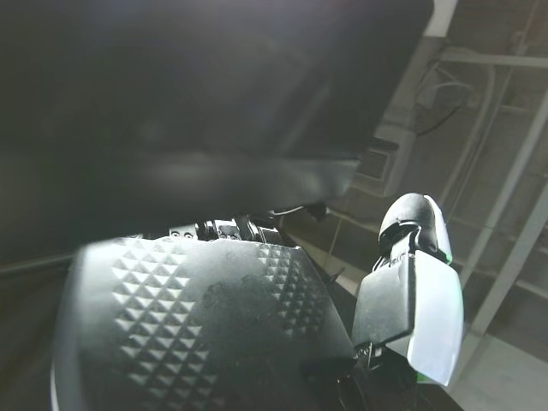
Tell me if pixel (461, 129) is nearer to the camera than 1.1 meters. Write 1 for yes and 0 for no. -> 0
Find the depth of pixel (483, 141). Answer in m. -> 2.1 meters
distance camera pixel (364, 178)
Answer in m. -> 2.4 meters
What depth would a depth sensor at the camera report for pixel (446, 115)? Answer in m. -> 2.1 meters
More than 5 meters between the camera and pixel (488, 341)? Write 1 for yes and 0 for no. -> 0
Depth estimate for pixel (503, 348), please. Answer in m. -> 2.3 meters
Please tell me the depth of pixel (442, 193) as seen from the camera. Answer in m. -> 2.3 meters
